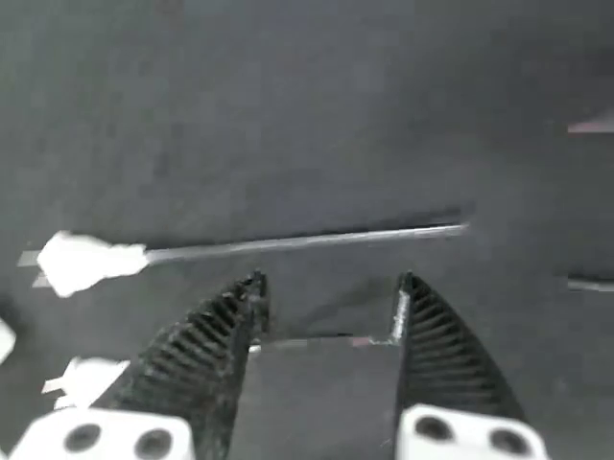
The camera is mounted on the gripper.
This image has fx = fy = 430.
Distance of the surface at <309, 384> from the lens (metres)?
about 0.23 m
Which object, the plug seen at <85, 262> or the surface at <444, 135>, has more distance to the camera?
the plug seen at <85, 262>
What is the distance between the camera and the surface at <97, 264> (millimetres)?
about 192 mm
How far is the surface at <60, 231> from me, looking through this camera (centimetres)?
about 19 cm
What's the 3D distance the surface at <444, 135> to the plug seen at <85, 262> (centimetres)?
about 16 cm
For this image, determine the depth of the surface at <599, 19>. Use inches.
about 5 in
